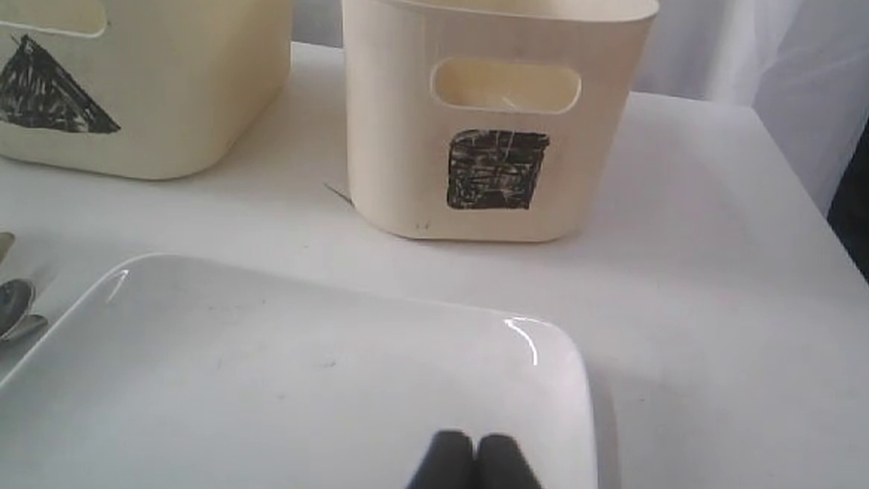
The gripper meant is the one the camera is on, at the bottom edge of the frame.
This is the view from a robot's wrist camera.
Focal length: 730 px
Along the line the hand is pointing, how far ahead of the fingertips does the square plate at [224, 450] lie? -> That'd be 15.7 centimetres.
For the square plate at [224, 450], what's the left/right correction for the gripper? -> Looks like 10.0 centimetres to the left.
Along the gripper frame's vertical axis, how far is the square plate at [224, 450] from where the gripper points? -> It's 9.7 centimetres down.
